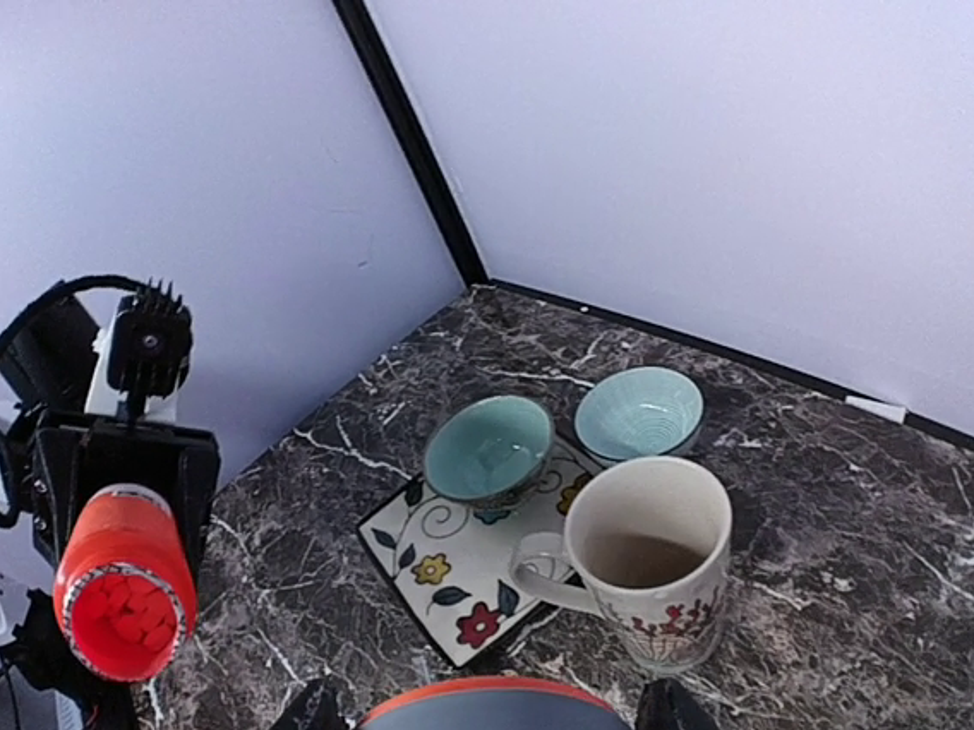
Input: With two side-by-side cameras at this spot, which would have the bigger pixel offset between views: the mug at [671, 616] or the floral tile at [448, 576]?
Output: The mug.
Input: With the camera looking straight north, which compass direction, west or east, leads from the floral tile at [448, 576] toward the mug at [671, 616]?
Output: East.
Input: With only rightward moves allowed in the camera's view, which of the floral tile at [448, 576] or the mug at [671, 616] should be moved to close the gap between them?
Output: The floral tile.
